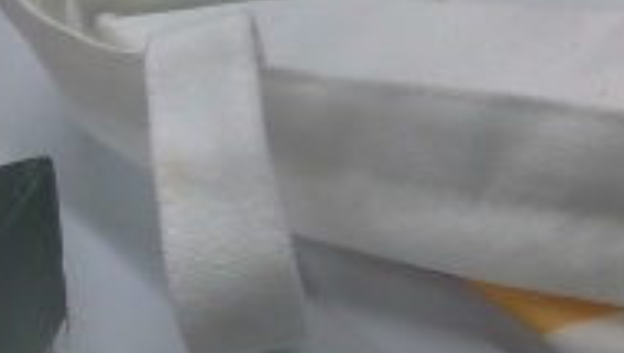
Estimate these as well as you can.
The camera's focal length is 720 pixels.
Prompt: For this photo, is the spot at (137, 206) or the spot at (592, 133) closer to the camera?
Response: The spot at (592, 133)

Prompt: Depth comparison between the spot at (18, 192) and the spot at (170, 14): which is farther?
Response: The spot at (170, 14)

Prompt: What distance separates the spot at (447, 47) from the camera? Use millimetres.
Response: 217 mm

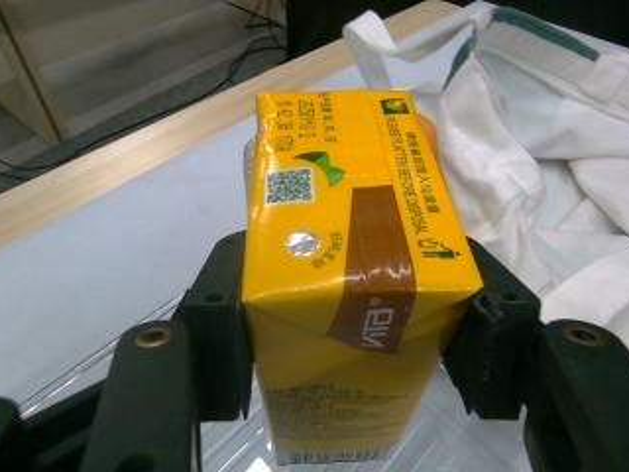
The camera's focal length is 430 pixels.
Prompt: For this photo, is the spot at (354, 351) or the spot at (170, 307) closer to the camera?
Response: The spot at (354, 351)

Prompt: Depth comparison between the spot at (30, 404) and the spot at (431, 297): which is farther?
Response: The spot at (30, 404)

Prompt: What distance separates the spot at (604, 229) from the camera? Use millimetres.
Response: 298 mm

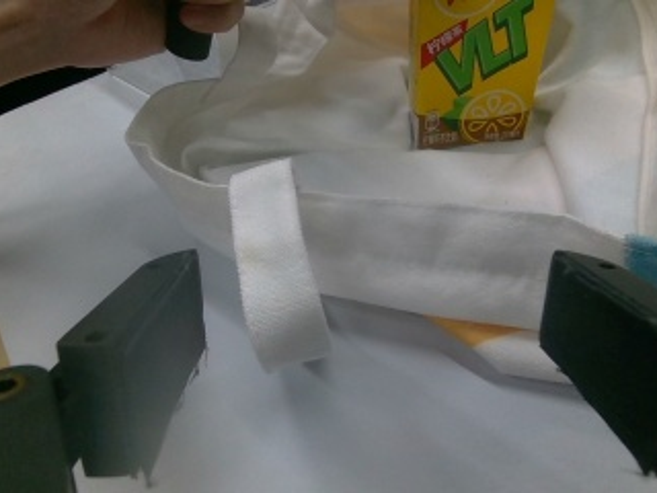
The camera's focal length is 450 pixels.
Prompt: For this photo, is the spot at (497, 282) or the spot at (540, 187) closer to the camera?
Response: The spot at (497, 282)

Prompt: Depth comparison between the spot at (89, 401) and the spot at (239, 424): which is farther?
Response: The spot at (239, 424)

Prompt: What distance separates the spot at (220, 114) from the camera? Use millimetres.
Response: 271 mm

